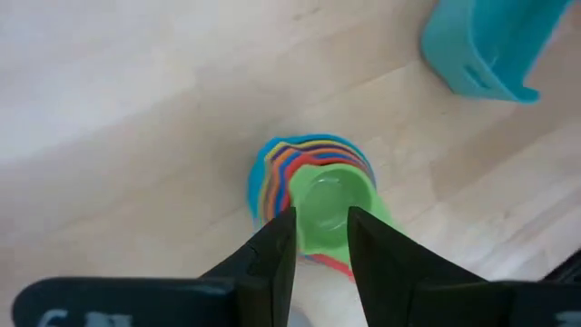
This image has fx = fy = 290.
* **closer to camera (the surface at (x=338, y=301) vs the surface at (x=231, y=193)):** the surface at (x=231, y=193)
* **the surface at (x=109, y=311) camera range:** 3.6 centimetres
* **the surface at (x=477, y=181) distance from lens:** 32.0 centimetres
